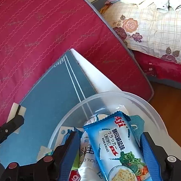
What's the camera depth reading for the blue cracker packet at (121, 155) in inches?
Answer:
In camera coordinates, the blue cracker packet at (121, 155) has a depth of 4.2 in.
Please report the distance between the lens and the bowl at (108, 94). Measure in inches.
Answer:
Along the camera's viewing axis, the bowl at (108, 94) is 9.1 in out.
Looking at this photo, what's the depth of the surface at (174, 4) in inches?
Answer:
The surface at (174, 4) is at a depth of 20.7 in.
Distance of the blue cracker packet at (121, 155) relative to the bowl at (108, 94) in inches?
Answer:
The segment joining the bowl at (108, 94) and the blue cracker packet at (121, 155) has a length of 5.3 in.
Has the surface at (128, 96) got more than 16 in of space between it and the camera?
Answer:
No
